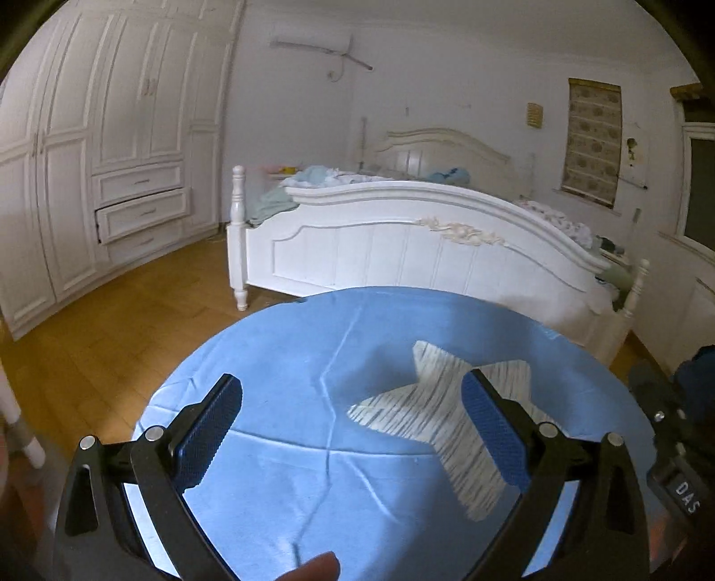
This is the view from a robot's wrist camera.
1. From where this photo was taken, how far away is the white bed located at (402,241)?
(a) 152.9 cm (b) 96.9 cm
b
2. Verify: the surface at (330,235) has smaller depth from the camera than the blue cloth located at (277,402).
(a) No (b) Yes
a
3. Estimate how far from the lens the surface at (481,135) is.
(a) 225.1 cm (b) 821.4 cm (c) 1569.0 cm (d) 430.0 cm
a
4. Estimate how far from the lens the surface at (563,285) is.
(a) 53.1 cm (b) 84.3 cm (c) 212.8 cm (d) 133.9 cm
b
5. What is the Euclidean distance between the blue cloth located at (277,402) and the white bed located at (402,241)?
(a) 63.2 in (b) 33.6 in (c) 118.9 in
b
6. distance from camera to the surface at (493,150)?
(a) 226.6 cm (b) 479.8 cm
a
